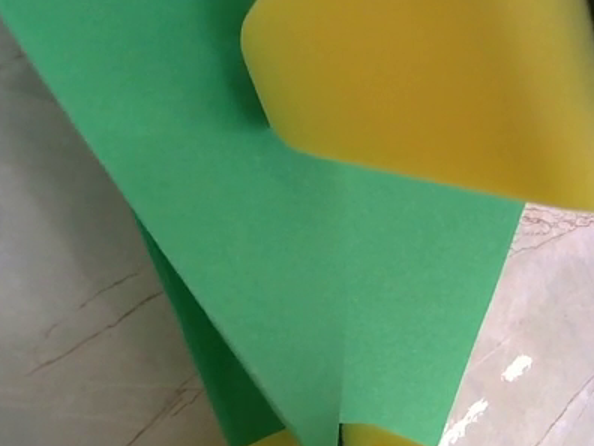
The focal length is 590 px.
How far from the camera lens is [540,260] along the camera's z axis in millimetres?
137

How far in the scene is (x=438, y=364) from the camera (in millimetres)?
110

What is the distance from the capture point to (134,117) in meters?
0.073

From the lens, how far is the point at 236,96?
7.9cm

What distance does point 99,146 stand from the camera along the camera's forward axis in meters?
0.071

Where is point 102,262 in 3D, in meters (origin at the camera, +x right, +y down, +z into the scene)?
(-0.026, 0.005, 0.080)

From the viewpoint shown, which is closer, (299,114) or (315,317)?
(299,114)

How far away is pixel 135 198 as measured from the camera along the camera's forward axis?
0.073 metres

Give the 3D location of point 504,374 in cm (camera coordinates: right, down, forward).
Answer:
(4.7, 3.4, 13.0)

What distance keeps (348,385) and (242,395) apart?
19mm

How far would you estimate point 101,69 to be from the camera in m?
0.072

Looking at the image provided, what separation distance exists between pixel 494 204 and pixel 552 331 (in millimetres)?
46

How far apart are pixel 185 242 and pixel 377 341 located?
4.0 centimetres

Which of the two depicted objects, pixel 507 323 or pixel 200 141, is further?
pixel 507 323

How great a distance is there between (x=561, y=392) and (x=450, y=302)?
0.188 feet

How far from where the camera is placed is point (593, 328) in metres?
0.151

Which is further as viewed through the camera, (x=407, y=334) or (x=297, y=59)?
(x=407, y=334)

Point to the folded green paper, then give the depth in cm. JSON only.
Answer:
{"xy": [309, 247], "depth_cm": 8.6}
